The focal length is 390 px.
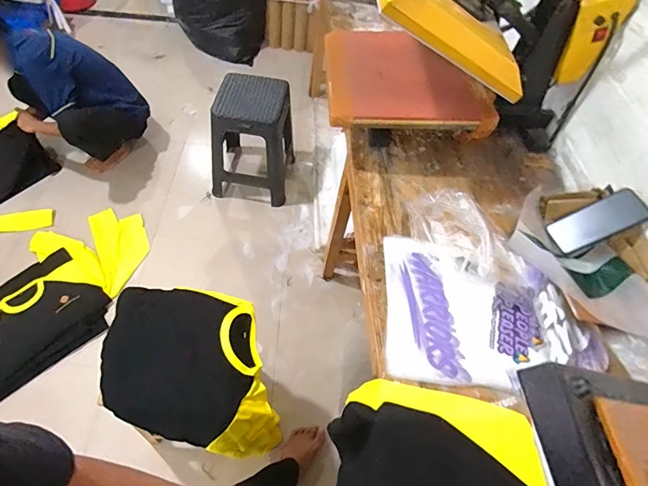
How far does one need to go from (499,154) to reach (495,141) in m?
0.043

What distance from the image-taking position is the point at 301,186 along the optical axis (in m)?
1.820

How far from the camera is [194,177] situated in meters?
1.764

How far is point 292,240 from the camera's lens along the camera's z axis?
1.700 metres

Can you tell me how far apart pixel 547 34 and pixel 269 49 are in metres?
1.712

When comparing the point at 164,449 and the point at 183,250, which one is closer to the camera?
the point at 164,449

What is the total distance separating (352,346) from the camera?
1.470 m

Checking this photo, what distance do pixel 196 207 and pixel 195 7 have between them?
3.774 ft

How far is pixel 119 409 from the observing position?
91.6 cm

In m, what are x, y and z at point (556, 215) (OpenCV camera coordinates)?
(0.510, -0.060, 0.914)

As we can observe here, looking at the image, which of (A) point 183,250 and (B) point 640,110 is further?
(A) point 183,250

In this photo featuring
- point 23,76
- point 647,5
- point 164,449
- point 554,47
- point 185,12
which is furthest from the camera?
point 185,12

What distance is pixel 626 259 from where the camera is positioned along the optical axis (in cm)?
85.2

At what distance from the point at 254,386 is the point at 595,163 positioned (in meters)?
0.940

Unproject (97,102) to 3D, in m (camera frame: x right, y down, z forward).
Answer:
(-0.978, -0.604, 1.600)

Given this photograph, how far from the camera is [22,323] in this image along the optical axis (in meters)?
1.388

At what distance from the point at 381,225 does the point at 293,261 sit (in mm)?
770

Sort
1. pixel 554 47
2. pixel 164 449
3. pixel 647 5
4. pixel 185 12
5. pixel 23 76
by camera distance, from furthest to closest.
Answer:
pixel 185 12 > pixel 23 76 > pixel 164 449 > pixel 554 47 > pixel 647 5

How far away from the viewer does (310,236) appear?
5.640ft

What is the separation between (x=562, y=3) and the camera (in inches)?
34.72

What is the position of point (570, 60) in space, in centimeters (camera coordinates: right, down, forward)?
(55.5, -41.4, 94.3)

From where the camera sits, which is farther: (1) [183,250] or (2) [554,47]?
(1) [183,250]

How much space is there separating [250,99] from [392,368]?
3.809 feet
